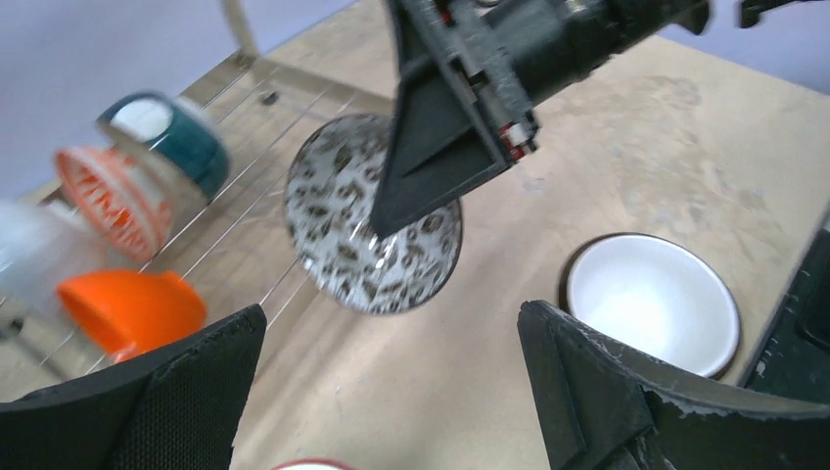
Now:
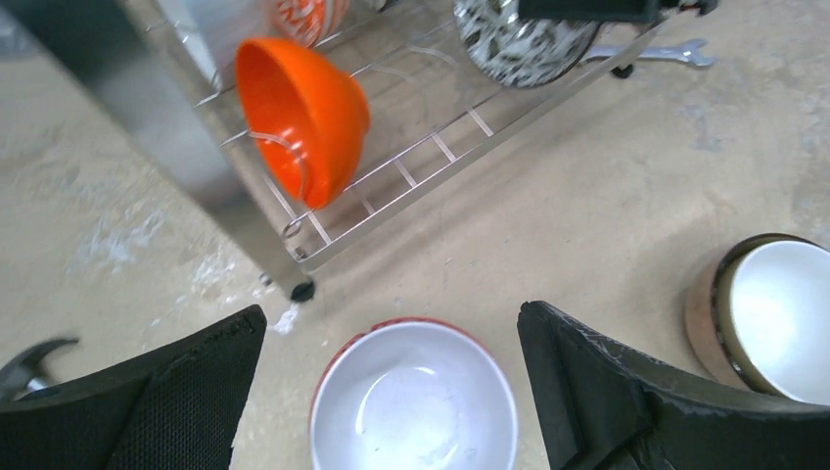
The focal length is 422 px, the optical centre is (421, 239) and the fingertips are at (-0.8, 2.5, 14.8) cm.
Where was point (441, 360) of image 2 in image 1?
out of view
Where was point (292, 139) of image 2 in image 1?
[138, 349]
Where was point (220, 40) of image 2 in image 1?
[45, 290]
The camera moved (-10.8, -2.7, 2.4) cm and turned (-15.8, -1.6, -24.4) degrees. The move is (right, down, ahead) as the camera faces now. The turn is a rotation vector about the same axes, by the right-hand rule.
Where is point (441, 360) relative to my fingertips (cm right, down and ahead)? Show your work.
In image 1: out of view, so can't triangulate
Depth ≈ 26.3 cm
Right of the camera = (x - centre x) · depth / focal length = (441 - 421) · 26.3 / 422 = 1.2 cm
Down from the camera = (y - centre y) · depth / focal length = (360 - 239) · 26.3 / 422 = 7.5 cm
From the fingertips = (right, down, depth) - fingertips = (1.2, 7.5, 26.3) - (-0.8, 2.5, 14.8) = (2.0, 5.0, 11.5) cm
If I closed now, would that point be between the fingertips? no
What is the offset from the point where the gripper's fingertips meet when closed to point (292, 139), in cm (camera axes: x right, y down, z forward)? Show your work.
In image 1: (138, 349)
Lens distortion: small
Corrected for the turn = (138, 349) rotated by (15.8, 1.6, 24.4) degrees = (158, 111)
Disparity in x = 158 - 292 = -134 px
Pixels from centre = 158 - 421 = -263 px
Depth = (focal length · move right - pixels from centre · move ahead) / disparity = (422 · (-10.8) - (-263) · 2.4) / (-134) = (-4557.6 - (-631.2)) / (-134) = -3926.4 / (-134) = 29.3 cm
Right of the camera = (x - centre x) · depth / focal length = (292 - 421) · 29.3 / 422 = -9.0 cm
Down from the camera = (y - centre y) · depth / focal length = (139 - 239) · 29.3 / 422 = -6.9 cm
From the fingertips = (right, down, depth) - fingertips = (-9.0, -6.9, 29.3) - (-0.8, 2.5, 14.8) = (-8.2, -9.4, 14.5) cm
If I closed now, would that point be between the fingertips? no
